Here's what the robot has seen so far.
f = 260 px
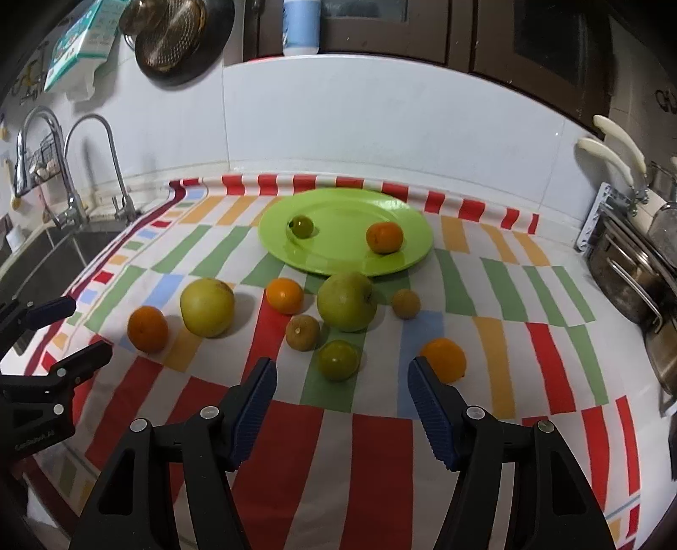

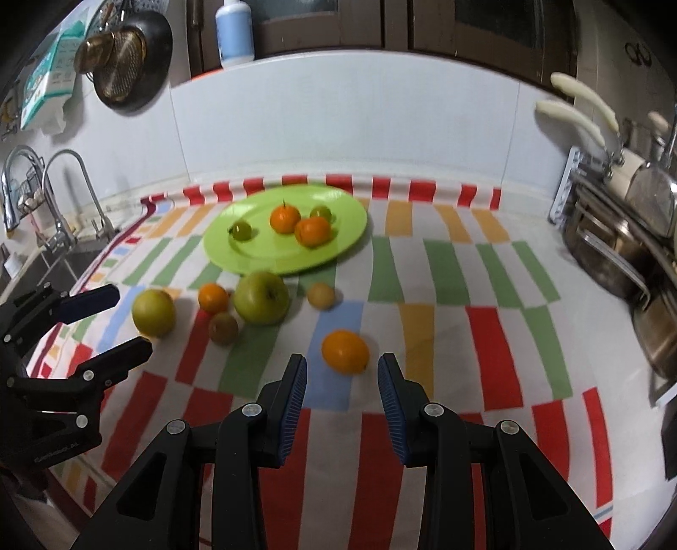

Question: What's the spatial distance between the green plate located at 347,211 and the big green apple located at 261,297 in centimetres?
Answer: ~19.5 centimeters

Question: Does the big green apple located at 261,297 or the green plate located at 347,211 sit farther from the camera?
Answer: the green plate

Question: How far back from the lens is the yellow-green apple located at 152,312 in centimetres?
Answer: ~19.6 centimeters

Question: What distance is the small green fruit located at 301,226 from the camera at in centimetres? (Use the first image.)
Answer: ~29.9 centimeters

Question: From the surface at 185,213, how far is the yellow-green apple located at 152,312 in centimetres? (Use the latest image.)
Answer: ~29.8 centimeters

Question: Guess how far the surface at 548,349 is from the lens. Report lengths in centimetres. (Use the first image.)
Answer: ~20.4 centimeters

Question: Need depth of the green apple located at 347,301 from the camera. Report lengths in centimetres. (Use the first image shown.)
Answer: ~19.3 centimeters

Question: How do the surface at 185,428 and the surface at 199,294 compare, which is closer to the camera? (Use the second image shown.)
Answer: the surface at 185,428

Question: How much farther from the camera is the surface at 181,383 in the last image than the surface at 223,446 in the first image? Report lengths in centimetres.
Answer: 12.4 centimeters

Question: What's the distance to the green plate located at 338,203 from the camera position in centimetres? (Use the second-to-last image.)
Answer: ~37.7 centimeters

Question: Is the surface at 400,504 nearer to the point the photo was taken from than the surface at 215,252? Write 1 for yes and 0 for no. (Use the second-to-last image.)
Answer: 1

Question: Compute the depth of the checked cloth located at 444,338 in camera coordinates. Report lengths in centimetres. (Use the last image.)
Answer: ~21.5 centimeters

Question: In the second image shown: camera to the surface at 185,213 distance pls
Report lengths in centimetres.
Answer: ~41.3 centimeters

